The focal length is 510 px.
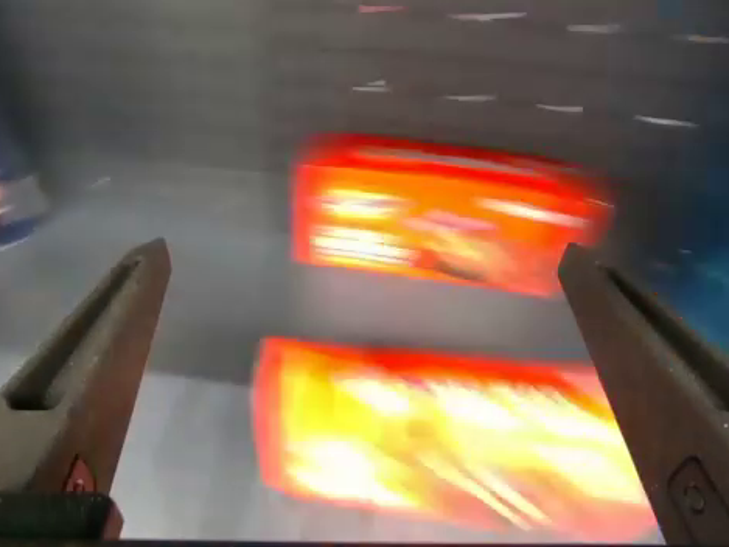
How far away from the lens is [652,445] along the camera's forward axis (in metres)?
0.091

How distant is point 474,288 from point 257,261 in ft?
0.598

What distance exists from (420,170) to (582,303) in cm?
26.2

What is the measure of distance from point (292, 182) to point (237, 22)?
121mm

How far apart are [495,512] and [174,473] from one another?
19.2 cm

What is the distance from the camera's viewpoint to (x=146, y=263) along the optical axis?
107 mm

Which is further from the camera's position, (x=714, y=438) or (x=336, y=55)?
(x=336, y=55)

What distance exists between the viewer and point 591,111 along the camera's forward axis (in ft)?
1.113

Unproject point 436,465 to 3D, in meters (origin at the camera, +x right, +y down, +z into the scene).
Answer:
(0.035, 0.095, 0.254)

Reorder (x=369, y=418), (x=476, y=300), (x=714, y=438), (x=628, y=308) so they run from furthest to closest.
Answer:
(x=476, y=300) > (x=369, y=418) > (x=628, y=308) > (x=714, y=438)

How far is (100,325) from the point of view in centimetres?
9.0

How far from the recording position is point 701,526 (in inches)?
3.12

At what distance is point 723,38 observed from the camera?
0.995 ft

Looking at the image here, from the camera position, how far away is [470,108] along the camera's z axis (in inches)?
13.44

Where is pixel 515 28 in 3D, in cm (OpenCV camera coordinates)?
(8.9, -14.4, 30.4)

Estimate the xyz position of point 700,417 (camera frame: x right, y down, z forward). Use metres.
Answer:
(0.050, 0.022, 0.079)

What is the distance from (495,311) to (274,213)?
195 mm

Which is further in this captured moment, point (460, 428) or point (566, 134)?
point (566, 134)

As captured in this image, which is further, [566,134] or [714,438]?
[566,134]

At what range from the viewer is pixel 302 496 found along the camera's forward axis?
303 millimetres

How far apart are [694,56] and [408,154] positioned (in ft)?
0.585

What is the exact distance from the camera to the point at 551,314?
420 mm

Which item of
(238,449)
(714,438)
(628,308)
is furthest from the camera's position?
(238,449)
